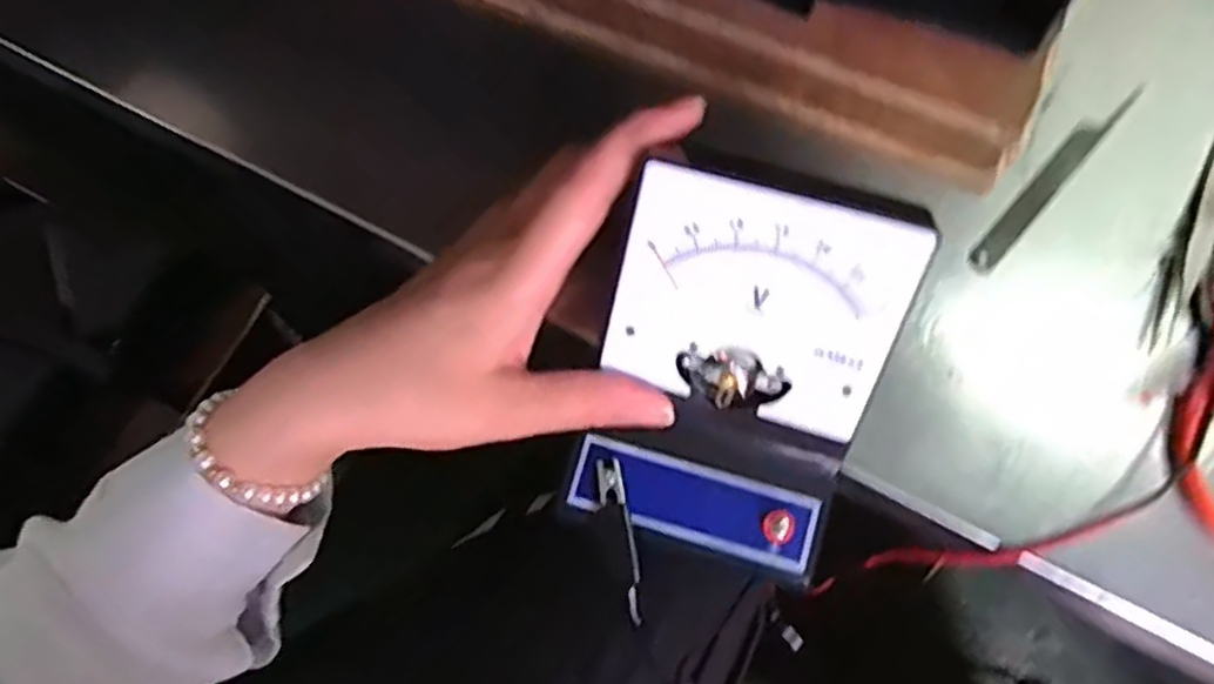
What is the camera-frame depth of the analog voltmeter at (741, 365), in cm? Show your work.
Edge pixels: (805, 175), (690, 547)
Real size across the view ~ 13.1 cm
Size in pixels = sqrt((805 - 690)**2 + (547 - 175)**2) = 389 px
Focal length ~ 830 px
Distance = focal length * real size / size in pixels = 830 * 13.1 / 389 = 28.0 cm
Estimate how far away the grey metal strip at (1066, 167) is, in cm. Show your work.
Edge pixels: (1140, 85), (978, 273)
Real size across the view ~ 11.0 cm
Size in pixels = sqrt((1140 - 978)**2 + (273 - 85)**2) = 248 px
Distance = focal length * real size / size in pixels = 830 * 11.0 / 248 = 36.8 cm
